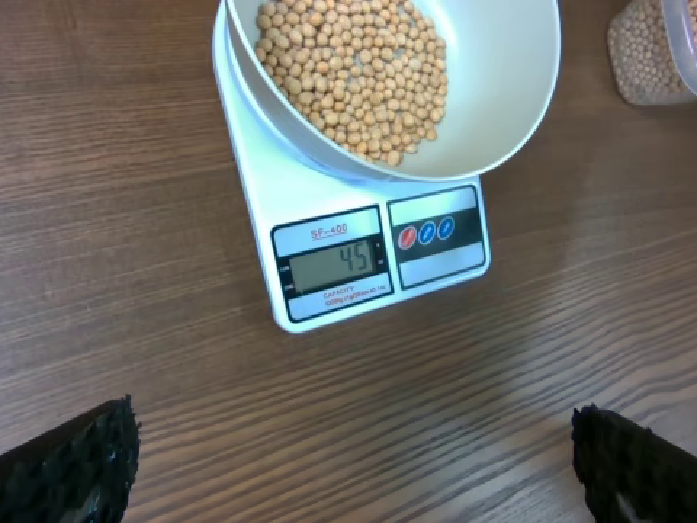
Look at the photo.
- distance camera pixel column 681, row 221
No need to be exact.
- 41cm.
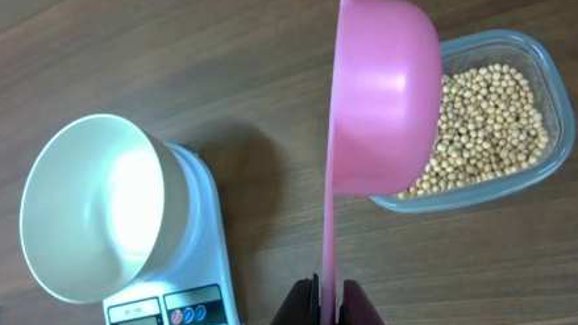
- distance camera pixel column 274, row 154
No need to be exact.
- 44cm.
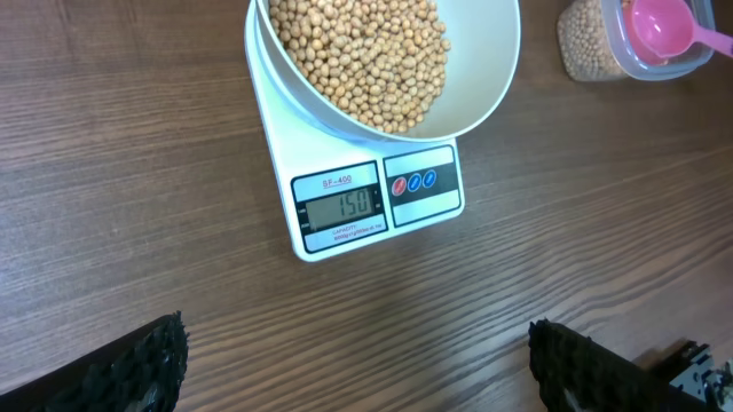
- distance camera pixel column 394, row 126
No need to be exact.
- 25cm.
